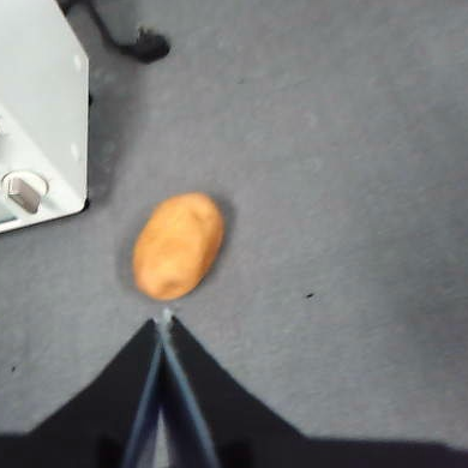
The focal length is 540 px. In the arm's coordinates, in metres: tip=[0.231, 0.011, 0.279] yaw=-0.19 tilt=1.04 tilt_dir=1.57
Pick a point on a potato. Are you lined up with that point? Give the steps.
Potato: at (177, 246)
Going straight down, the gripper lands: below the picture
Gap right in the picture ≈ -0.057 m
Gap up in the picture ≈ 0.178 m
Picture right, in the arm's axes = (cos(yaw), sin(yaw)) = (cos(-0.19), sin(-0.19)) = (0.982, -0.189)
Picture up, in the arm's axes = (-sin(yaw), cos(yaw)) = (0.189, 0.982)
Move = gap right · picture right + gap up · picture up = -0.057 · (0.982, -0.189) + 0.178 · (0.189, 0.982) = (-0.022, 0.186) m
Target = tip + move = (0.231, 0.011) + (-0.022, 0.186) = (0.209, 0.197) m
Distance to move = √((-0.022)² + 0.186²) = 0.187 m
Lined up (within 0.02 m)? 0.187 ≥ 0.02, so no
